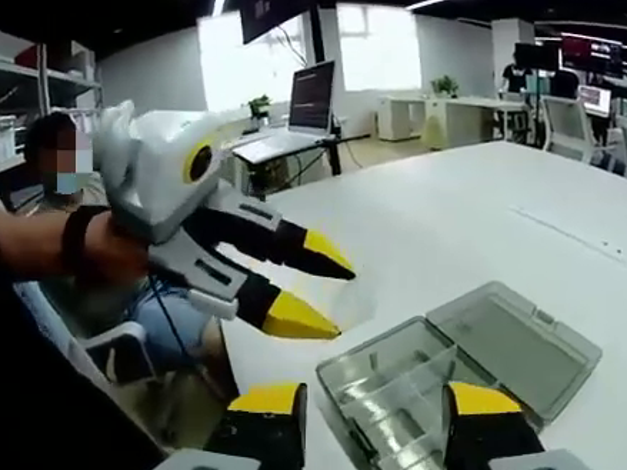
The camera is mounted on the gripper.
Verify: the slotted tray @ (386, 406) has smaller depth from the camera than pixel (183, 417). Return a boolean.
true
Verify: pixel (362, 262) has smaller depth from the camera than pixel (170, 30). Return a boolean.
true
Verify: pixel (129, 80) has smaller depth from the camera than pixel (610, 150). Return a boolean.
false
